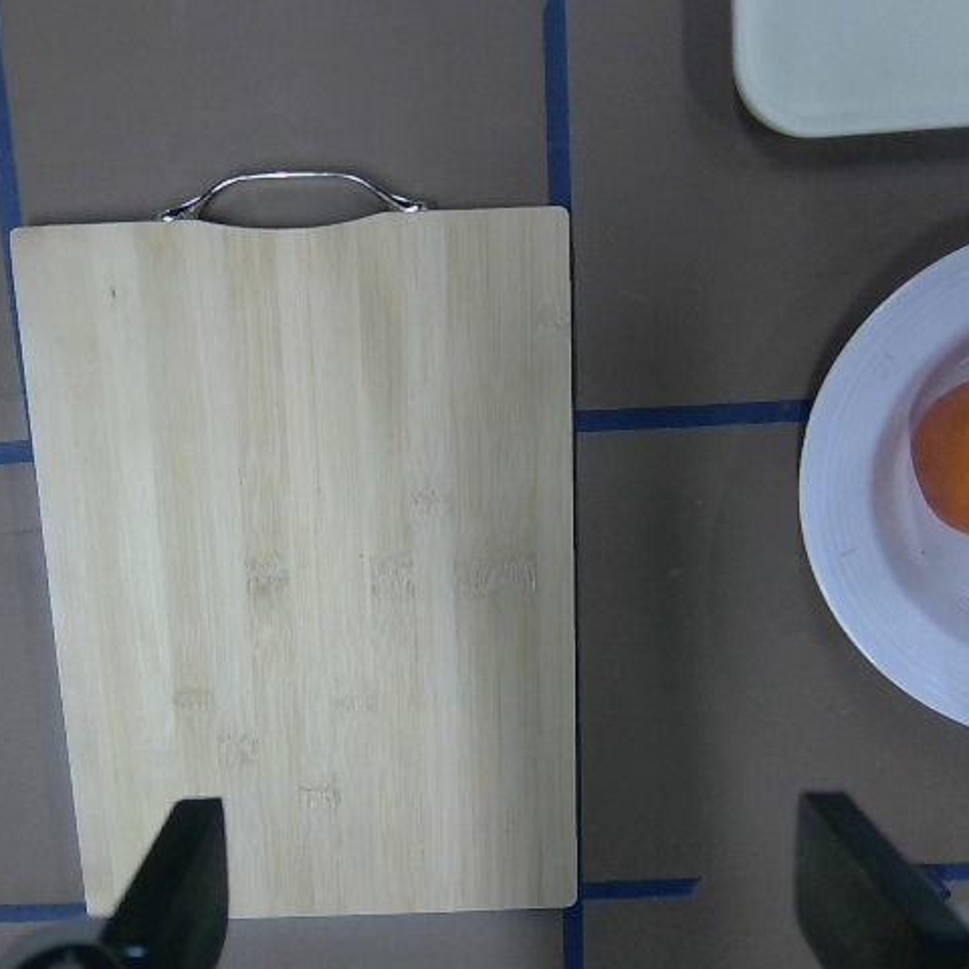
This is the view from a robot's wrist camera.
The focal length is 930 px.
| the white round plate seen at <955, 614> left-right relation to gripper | right |
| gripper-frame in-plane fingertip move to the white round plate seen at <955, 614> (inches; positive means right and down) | (9.2, 1.2) |
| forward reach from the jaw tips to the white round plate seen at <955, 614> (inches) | 10.7 |
